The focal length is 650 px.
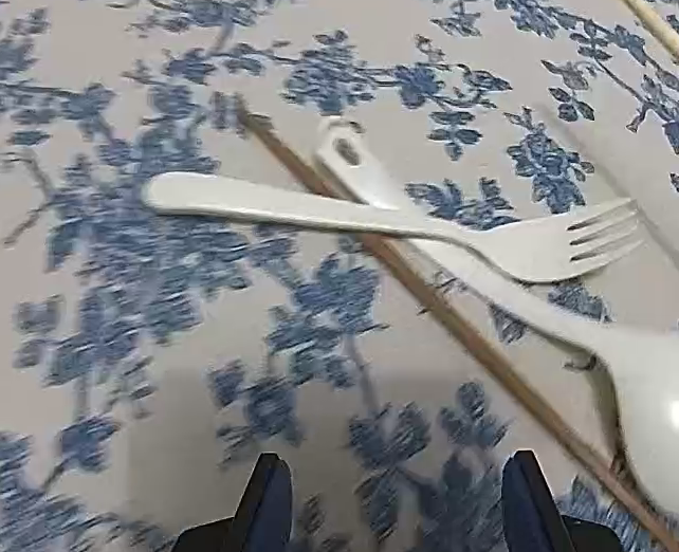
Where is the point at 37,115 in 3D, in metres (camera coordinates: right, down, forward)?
(-0.113, -0.060, 0.219)

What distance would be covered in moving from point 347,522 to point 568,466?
63 millimetres

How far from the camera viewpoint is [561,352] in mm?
183

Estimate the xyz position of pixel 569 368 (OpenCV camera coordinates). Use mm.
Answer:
(67, 27, 180)

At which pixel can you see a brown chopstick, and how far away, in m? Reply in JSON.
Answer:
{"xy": [464, 341], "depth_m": 0.182}

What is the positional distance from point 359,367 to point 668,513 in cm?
9.7

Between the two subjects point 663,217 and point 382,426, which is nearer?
point 382,426

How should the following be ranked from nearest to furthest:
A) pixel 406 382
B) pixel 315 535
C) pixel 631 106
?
pixel 315 535 < pixel 406 382 < pixel 631 106

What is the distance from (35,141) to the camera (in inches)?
8.37

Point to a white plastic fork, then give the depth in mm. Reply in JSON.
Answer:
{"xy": [401, 224], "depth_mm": 199}

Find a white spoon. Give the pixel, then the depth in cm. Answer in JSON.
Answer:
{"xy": [676, 425], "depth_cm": 15.4}

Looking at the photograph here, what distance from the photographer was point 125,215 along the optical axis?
0.652 ft

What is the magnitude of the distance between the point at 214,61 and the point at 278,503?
0.178 m

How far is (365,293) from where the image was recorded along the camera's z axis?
0.189 meters

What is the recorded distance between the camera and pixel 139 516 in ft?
0.500

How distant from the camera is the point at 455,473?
0.163 m

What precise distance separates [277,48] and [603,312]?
15.5cm

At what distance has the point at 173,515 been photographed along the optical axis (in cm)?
15.4

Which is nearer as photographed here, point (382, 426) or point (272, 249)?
point (382, 426)

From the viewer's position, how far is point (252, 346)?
0.179 m
